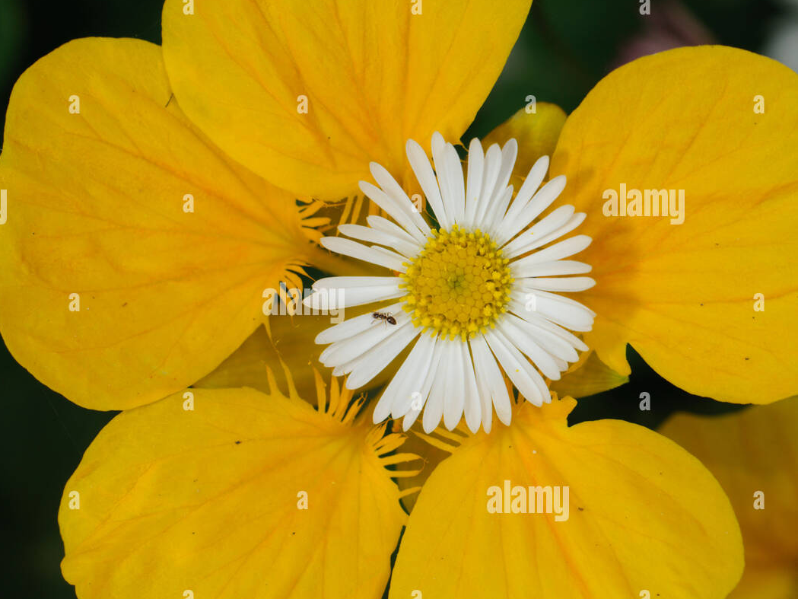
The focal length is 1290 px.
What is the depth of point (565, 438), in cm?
9.4
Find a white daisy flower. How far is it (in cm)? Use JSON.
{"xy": [459, 290], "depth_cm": 9.0}
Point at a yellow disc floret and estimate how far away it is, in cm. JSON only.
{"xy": [457, 284], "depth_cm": 9.0}
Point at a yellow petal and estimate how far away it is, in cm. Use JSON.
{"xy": [125, 232], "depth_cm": 9.3}
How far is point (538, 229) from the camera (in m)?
0.088
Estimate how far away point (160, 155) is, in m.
0.093
